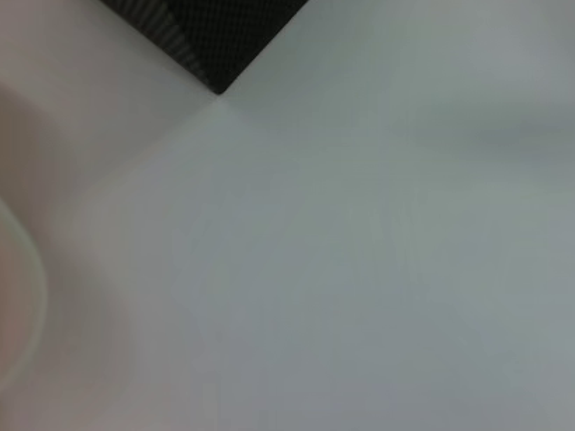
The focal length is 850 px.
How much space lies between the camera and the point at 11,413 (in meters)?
0.250

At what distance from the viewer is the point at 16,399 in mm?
250

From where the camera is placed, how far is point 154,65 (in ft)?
0.893

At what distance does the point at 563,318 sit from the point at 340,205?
0.071 meters

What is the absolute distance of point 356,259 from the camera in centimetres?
24.8

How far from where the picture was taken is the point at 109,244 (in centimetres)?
25.9

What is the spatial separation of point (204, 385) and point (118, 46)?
4.37 inches

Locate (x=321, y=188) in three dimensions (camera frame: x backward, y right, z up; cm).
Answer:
(-25.5, 1.0, 0.8)

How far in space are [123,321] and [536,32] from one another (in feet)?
0.498

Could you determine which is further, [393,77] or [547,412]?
[393,77]

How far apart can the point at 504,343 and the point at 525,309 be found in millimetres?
11

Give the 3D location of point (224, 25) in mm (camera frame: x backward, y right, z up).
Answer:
(-240, -18, 53)

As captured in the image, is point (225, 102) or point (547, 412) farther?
point (225, 102)

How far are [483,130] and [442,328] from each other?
6.1 cm

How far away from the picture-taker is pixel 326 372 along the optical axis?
0.791 feet

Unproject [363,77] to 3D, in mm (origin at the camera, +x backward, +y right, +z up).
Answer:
(-262, 23, 43)

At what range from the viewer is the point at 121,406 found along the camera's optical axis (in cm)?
24.6

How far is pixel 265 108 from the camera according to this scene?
0.865 ft

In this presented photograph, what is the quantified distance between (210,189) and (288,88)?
0.131 feet

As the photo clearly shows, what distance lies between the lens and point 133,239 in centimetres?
25.8
